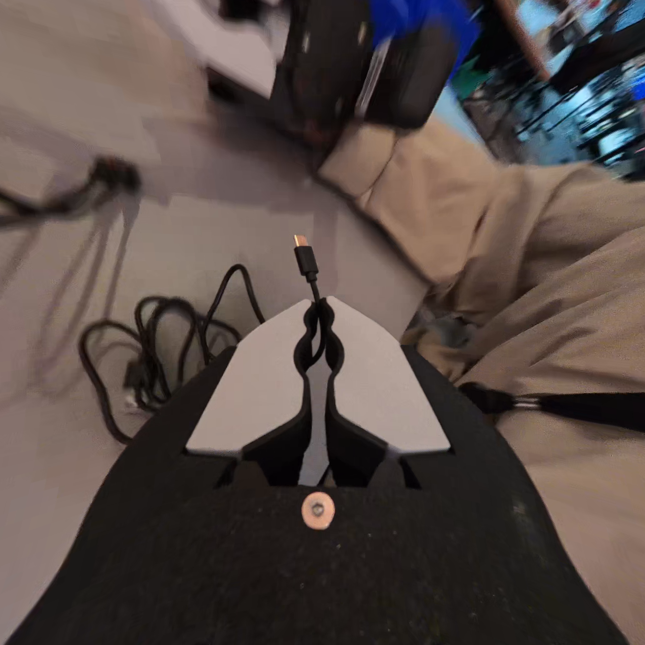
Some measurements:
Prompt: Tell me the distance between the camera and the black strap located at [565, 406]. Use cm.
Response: Around 20.1 cm

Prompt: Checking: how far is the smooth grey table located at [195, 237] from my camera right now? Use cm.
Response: Around 20.5 cm

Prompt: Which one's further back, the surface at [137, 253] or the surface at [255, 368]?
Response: The surface at [137, 253]

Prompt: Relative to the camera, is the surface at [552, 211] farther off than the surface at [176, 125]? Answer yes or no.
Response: Yes

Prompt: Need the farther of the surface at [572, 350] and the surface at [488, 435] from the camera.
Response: The surface at [572, 350]

